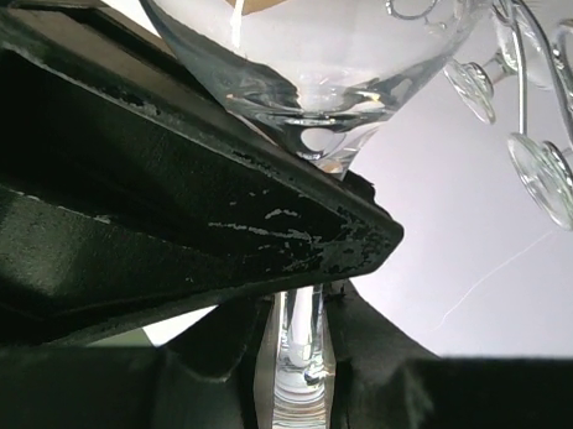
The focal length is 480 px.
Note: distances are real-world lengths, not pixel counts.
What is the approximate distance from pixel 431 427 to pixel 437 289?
28.13 inches

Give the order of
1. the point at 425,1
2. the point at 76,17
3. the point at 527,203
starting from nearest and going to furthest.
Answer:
the point at 425,1, the point at 76,17, the point at 527,203

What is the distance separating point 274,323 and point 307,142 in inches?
1.81

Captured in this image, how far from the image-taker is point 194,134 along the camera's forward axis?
81mm

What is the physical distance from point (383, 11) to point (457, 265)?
2.238 ft

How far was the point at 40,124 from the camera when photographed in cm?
7.6

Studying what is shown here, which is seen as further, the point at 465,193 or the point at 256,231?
the point at 465,193

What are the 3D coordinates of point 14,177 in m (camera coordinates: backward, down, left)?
(-0.079, -0.006, 0.044)

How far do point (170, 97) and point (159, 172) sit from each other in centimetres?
1.4

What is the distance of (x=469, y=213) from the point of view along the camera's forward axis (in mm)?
676

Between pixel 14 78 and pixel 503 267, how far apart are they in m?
0.72

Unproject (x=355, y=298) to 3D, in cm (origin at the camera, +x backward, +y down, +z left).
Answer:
(-10.1, 1.7, -1.5)

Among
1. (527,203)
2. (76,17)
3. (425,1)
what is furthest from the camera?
(527,203)

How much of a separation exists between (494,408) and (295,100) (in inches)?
2.35

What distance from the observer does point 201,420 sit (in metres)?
0.05

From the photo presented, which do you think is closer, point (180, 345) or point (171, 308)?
point (180, 345)

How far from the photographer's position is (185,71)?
105 mm

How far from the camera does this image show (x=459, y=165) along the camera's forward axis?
0.66 m

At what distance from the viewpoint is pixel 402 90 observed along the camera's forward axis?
8.3cm

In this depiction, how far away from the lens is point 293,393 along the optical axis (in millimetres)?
131

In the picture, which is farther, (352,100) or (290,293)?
(290,293)

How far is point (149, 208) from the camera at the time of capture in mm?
89

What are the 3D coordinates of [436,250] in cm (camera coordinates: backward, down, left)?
(-69.9, 5.2, -21.9)
